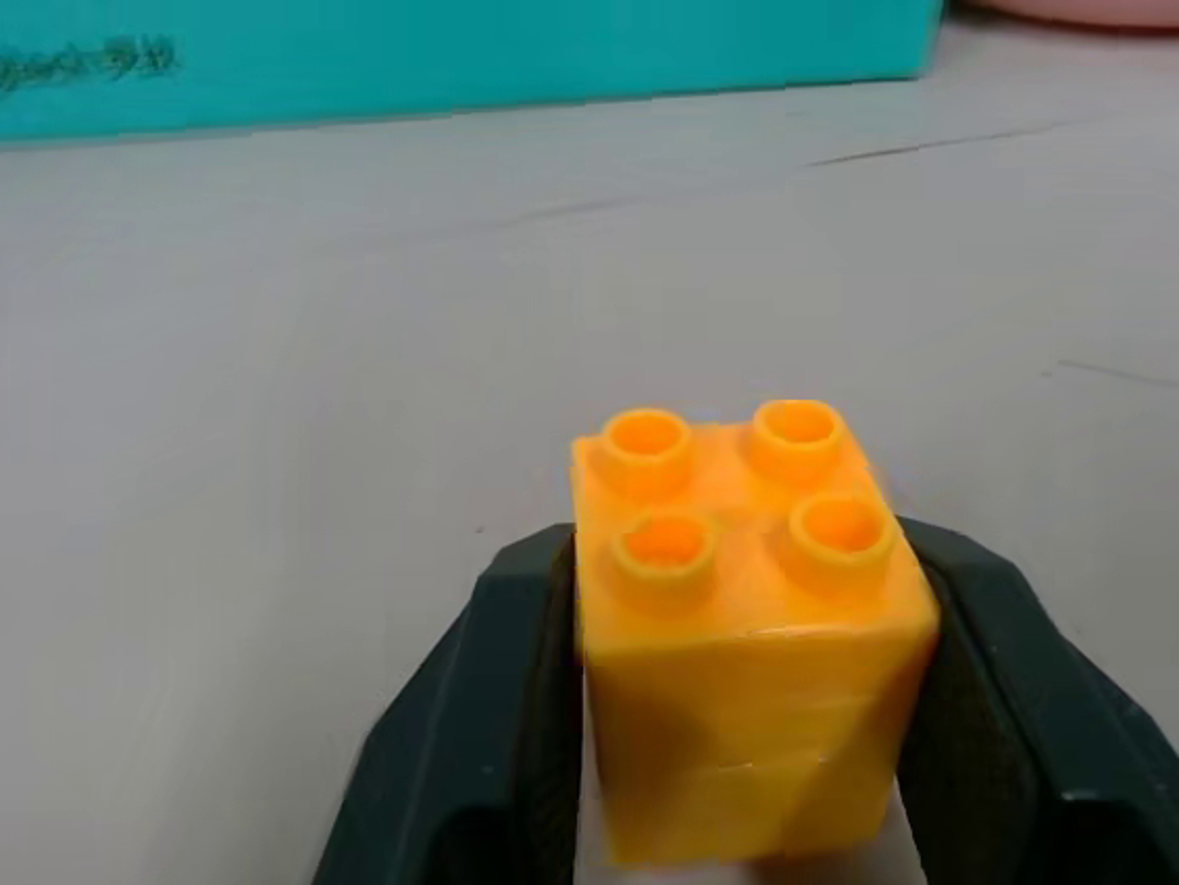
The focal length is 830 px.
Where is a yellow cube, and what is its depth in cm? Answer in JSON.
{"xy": [761, 613], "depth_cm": 7.2}
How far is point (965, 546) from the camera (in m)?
0.081
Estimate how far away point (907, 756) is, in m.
0.080
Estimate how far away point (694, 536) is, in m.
0.075
